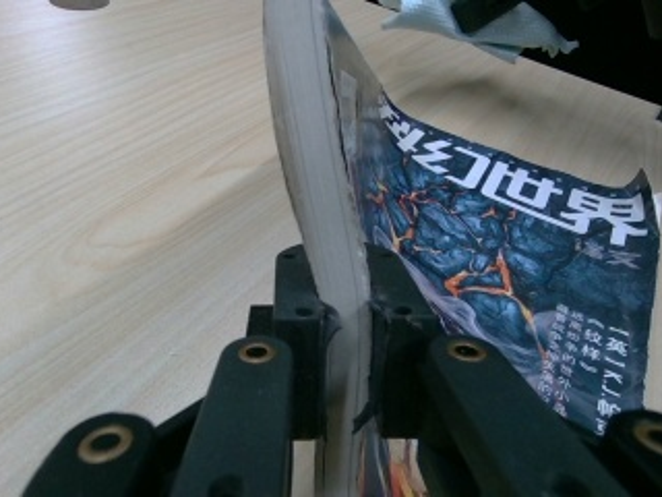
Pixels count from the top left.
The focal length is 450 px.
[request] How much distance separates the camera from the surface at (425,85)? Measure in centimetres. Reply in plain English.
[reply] Somewhere near 38.2 cm.
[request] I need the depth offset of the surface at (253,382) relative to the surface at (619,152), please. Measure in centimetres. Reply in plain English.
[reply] Close to -29.9 cm.
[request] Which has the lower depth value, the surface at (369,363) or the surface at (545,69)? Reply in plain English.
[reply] Looks like the surface at (369,363).
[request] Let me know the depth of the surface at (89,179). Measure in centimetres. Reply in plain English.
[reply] It's roughly 22.2 cm from the lens.
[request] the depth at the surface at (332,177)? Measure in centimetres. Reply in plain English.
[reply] Around 8.0 cm.
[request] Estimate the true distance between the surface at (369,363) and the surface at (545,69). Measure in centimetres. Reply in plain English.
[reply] Close to 48.2 cm.
